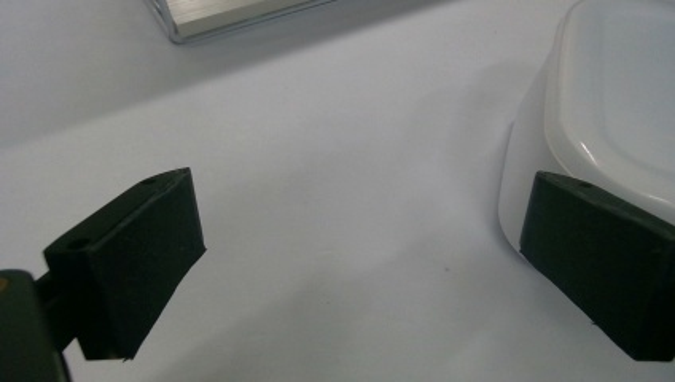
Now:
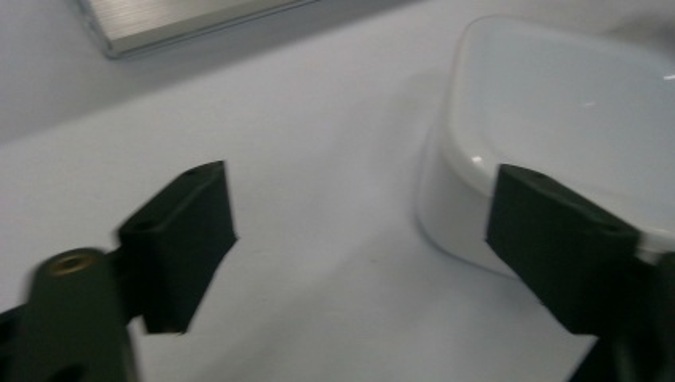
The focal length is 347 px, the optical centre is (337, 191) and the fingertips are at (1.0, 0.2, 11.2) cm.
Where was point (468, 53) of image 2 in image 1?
[574, 39]
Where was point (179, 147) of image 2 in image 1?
[239, 135]
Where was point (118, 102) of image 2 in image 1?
[181, 87]
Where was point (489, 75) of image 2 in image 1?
[600, 64]
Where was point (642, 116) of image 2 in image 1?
out of view
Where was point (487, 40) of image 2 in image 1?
[596, 25]
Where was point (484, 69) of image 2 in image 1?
[594, 57]
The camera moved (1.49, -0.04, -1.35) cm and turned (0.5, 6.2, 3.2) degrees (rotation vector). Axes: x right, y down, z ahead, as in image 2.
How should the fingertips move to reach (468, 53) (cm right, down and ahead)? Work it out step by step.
Same point in image 1: (574, 39)
Lens distortion: small
Without the rotation = (574, 39) rotated by (-0.5, -6.2, -3.2) degrees = (514, 41)
Disparity in x = 514 - 468 = 46 px
Pixels from centre = 514 - 337 = 177 px
Depth = (focal length * move right - pixels from centre * move ahead) / disparity = (347 * 1.49 - 177 * (-1.35)) / 46 = (517.03 - (-238.95)) / 46 = 755.98 / 46 = 16.4 cm
Right of the camera = (x - centre x) * depth / focal length = (468 - 337) * 16.4 / 347 = 6.2 cm
Down from the camera = (y - centre y) * depth / focal length = (53 - 191) * 16.4 / 347 = -6.5 cm
From the fingertips = (right, down, depth) - fingertips = (6.2, -6.5, 16.4) - (1.0, 0.2, 11.2) = (5.2, -6.7, 5.2) cm
Between the fingers? no
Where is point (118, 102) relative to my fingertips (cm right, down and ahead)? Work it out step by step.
Same point in image 1: (181, 87)
Lens distortion: small, but the parallax is too slight for a reliable depth
Depth by eye ~ 20.8 cm
Right of the camera ~ -13.3 cm
Down from the camera ~ -5.4 cm
From the fingertips = (right, down, depth) - fingertips = (-13.3, -5.4, 20.8) - (1.0, 0.2, 11.2) = (-14.3, -5.6, 9.6) cm
Between the fingers? no
